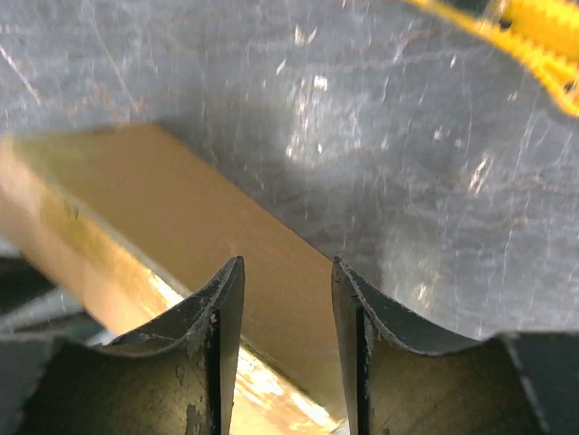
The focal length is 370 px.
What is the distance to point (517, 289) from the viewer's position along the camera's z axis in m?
0.187

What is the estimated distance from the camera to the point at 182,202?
0.184 meters

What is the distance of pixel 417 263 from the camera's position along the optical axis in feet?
0.663

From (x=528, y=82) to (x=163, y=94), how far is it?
19.4 centimetres

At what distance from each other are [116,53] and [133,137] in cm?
6.7

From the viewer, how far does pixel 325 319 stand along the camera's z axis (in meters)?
0.172

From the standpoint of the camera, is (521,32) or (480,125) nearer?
(521,32)

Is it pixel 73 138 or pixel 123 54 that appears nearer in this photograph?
pixel 73 138

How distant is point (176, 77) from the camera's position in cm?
22.1

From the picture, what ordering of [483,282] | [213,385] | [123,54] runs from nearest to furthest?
[213,385], [483,282], [123,54]

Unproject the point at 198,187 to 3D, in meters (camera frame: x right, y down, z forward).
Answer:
(-0.050, -0.016, 0.203)

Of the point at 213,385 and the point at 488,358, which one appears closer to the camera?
the point at 488,358

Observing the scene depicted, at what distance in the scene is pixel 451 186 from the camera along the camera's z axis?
0.602 feet

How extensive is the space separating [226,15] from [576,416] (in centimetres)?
21.7

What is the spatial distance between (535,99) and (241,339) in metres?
0.160

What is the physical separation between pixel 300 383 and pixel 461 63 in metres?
0.153

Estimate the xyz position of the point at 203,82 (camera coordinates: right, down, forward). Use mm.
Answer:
(-49, -78, 215)

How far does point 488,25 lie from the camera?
15.1 centimetres

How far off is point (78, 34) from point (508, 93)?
25.1 cm

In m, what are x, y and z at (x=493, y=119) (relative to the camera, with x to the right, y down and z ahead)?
(0.093, -0.045, 0.168)

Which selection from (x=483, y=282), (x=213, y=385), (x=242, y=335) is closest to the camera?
(x=213, y=385)

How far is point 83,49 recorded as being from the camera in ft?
0.786

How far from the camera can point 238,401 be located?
0.150 metres
